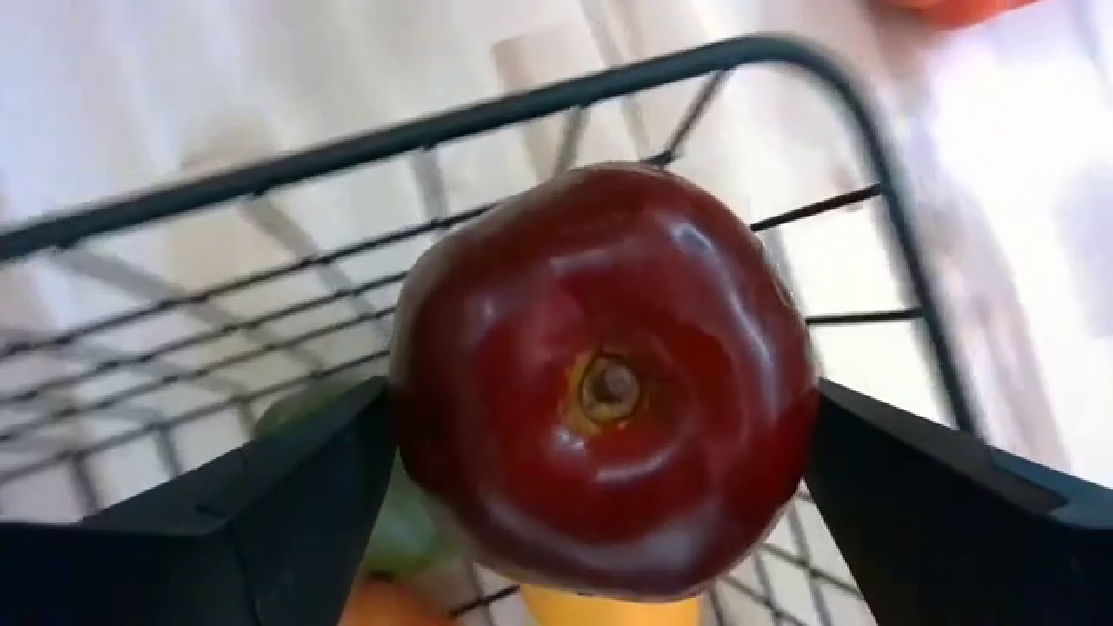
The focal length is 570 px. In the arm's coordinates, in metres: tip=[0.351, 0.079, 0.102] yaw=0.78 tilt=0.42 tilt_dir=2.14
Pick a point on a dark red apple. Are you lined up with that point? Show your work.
Dark red apple: pixel (600, 374)
Spot straight below the gripper: (608, 404)
Gap right in the picture ≈ -0.006 m
Gap up in the picture ≈ 0.007 m
Picture right, in the arm's axes = (cos(yaw), sin(yaw)) = (cos(0.78), sin(0.78)) = (0.711, 0.703)
Picture up, in the arm's axes = (-sin(yaw), cos(yaw)) = (-0.703, 0.711)
Move = gap right · picture right + gap up · picture up = -0.006 · (0.711, 0.703) + 0.007 · (-0.703, 0.711) = (-0.009, 0.001) m
New position = tip + move = (0.351, 0.079) + (-0.009, 0.001) = (0.342, 0.080) m
Length of the move = √((-0.009)² + 0.001²) = 0.009 m
Lined up (within 0.02 m)? 0.009 < 0.02, so yes
